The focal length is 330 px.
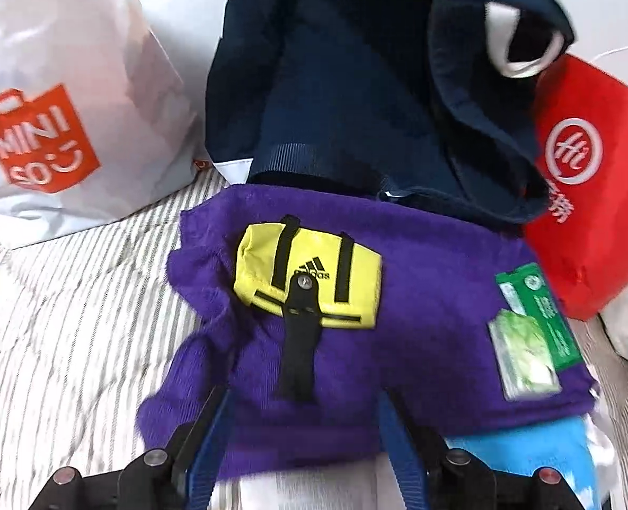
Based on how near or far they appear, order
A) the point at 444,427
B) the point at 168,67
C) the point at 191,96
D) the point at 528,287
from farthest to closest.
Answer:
the point at 191,96
the point at 528,287
the point at 168,67
the point at 444,427

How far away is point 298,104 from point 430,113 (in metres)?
0.144

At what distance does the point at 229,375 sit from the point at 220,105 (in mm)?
245

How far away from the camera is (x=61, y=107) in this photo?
0.497 feet

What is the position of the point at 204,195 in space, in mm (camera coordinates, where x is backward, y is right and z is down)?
(-318, -111, -63)

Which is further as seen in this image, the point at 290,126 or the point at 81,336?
the point at 290,126

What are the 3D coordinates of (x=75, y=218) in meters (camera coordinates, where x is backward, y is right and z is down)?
(-0.242, -0.218, -0.044)

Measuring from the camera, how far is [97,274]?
0.757ft

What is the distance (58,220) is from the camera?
236 mm

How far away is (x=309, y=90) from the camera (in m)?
0.306

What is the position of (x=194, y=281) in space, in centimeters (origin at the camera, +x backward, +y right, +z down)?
(-19.3, -7.4, 1.5)

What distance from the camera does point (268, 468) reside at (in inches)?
6.06

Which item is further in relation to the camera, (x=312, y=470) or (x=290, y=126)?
(x=290, y=126)

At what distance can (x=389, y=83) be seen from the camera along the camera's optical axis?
0.300 meters

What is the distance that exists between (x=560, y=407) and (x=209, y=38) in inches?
19.61

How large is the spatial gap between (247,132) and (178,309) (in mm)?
179

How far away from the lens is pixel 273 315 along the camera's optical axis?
226 millimetres

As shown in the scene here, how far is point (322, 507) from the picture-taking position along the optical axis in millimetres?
147

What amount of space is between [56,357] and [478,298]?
36.8cm

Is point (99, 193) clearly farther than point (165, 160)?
No

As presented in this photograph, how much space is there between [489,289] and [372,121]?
21.2 cm

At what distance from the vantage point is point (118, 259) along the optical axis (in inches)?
9.67

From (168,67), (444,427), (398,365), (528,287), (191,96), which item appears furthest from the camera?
(191,96)
